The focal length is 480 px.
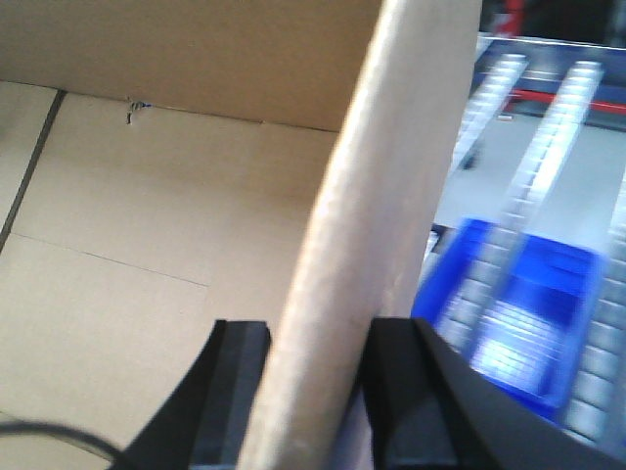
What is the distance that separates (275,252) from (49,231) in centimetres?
19.4

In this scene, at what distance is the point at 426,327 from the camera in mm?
105

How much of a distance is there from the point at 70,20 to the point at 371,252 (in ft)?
0.866

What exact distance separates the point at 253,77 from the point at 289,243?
0.356 ft

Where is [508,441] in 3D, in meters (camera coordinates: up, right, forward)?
(-0.030, 0.027, 0.067)

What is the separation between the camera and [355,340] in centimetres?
9.6

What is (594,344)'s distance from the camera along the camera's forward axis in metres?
0.534

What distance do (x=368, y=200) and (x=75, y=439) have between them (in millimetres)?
324

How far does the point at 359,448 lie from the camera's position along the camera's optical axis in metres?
0.117

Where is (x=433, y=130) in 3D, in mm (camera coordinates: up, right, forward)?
(28, 39, 156)

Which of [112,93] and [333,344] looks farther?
[112,93]

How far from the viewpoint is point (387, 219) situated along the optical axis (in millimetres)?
110

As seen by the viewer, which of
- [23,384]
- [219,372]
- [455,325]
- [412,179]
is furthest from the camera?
[455,325]

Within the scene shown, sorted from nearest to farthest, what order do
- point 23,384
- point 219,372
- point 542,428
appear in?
point 542,428 < point 219,372 < point 23,384

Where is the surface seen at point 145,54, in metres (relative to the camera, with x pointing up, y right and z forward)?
(0.101, -0.103, 0.300)

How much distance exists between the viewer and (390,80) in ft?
0.310

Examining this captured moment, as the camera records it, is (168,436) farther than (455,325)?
No

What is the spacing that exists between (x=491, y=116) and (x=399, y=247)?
756 millimetres

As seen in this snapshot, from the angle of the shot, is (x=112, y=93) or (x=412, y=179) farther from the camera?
(x=112, y=93)

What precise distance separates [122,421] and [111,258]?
116mm

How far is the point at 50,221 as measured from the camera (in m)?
0.391

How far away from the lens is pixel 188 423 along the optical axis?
0.259 ft

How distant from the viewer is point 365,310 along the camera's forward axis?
0.336 ft
